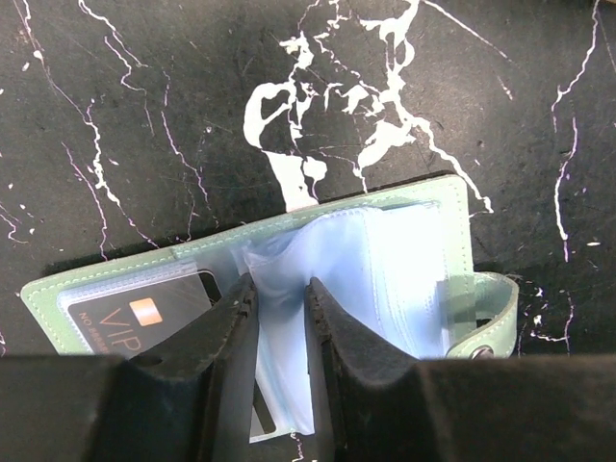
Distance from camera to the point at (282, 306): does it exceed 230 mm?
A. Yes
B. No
B.
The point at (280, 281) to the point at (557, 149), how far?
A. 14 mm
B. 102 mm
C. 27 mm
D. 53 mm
B.
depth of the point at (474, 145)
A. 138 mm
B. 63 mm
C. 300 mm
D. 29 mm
A.
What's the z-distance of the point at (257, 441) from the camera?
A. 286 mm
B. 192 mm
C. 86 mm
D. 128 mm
B.
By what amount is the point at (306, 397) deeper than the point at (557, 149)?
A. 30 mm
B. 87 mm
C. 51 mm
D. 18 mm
A.
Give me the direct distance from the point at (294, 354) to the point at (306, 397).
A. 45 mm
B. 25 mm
B.
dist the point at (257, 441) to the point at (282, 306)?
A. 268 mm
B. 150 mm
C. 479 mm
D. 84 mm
D.
